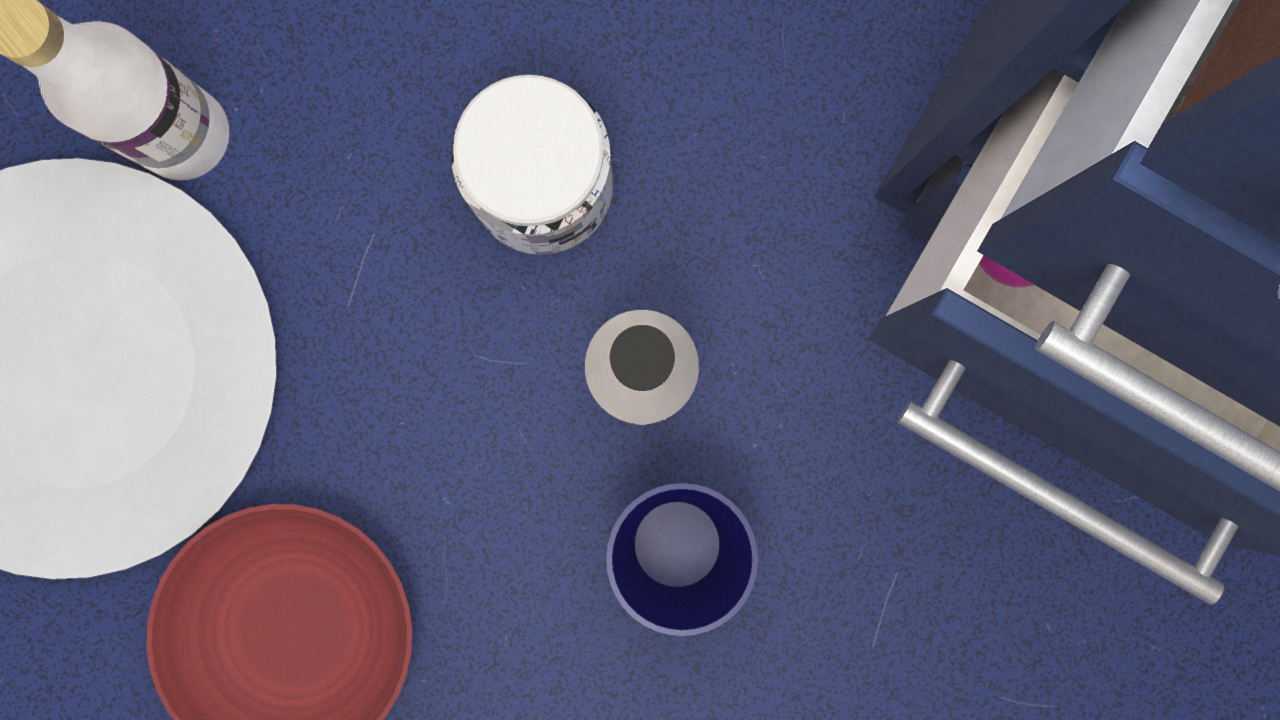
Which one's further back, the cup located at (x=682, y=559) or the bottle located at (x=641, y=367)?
The cup.
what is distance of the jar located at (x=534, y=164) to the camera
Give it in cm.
75.2 cm.
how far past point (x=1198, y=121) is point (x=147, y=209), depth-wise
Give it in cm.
53.7 cm.
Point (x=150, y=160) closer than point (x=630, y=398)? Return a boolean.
False
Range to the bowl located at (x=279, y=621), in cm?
84.9 cm.
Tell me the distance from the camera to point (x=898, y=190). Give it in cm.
82.1 cm.
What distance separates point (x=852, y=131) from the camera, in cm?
86.9 cm.
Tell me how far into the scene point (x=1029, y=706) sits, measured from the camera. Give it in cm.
85.1 cm.
